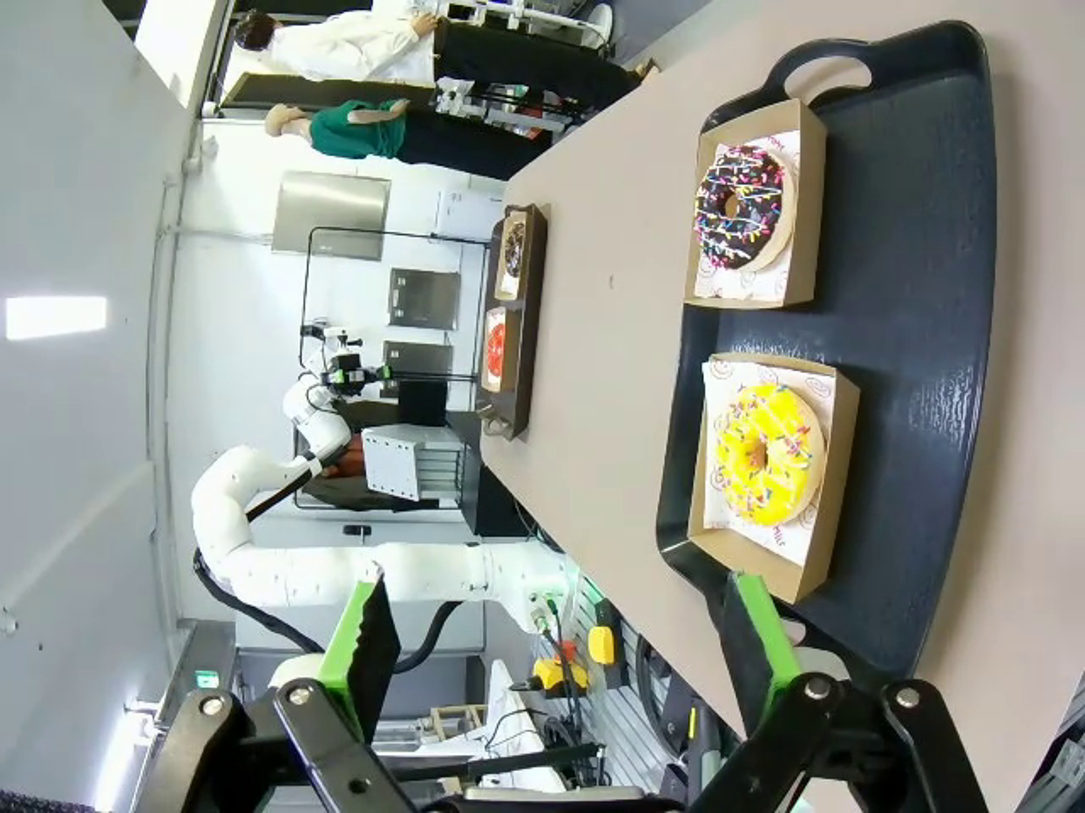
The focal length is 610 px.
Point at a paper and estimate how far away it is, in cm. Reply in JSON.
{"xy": [789, 541], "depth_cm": 37.0}
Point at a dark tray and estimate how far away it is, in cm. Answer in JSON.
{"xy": [899, 314], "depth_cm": 31.2}
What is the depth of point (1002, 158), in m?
0.24
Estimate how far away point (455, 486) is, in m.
2.26
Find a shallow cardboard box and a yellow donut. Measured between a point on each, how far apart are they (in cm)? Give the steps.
Shallow cardboard box: at (789, 583), depth ≈ 35.7 cm
Yellow donut: at (770, 444), depth ≈ 37.7 cm
Difference in the image plane ≈ 8.7 cm
Depth difference = 37.7 − 35.7 = 2.0 cm
Distance = √(difference in the image plane² + depth difference²) = √(8.7² + 2.0²) = 8.9 cm
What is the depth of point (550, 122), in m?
3.08
